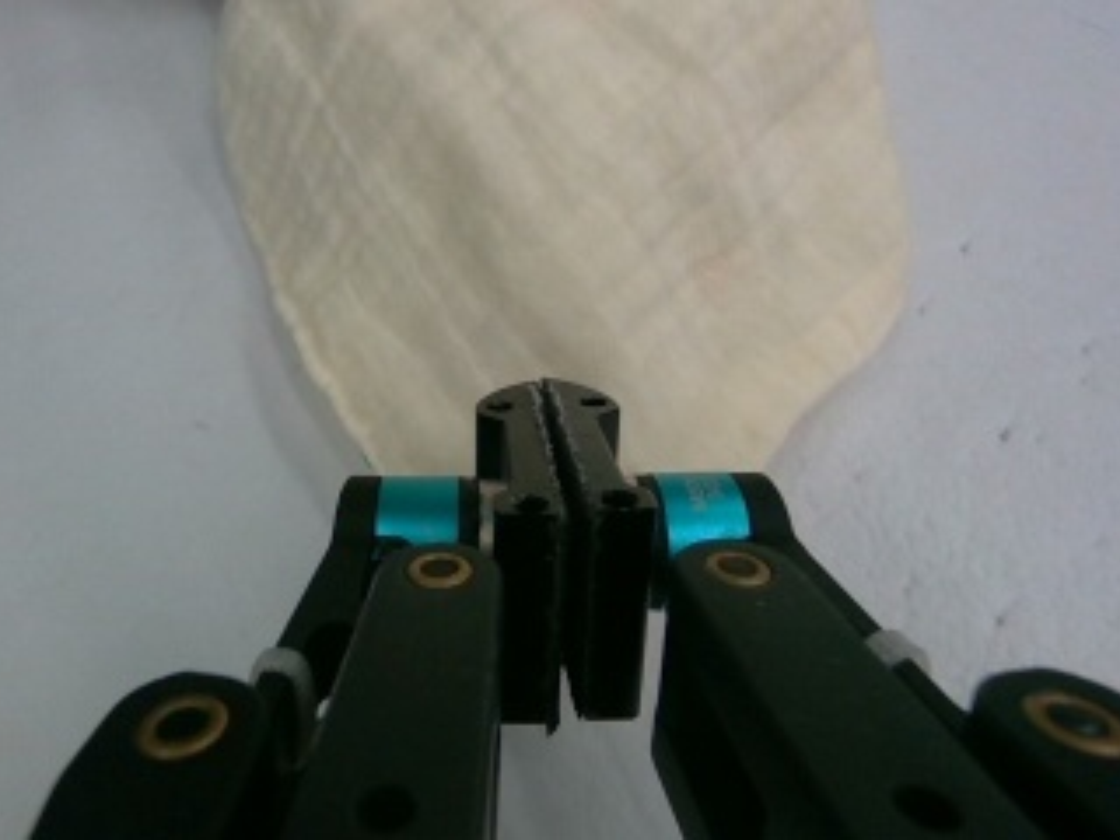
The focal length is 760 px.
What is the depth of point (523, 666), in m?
0.07
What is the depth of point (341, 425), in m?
0.14
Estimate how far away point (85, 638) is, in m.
0.12
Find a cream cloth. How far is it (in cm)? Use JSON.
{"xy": [694, 232], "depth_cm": 14.6}
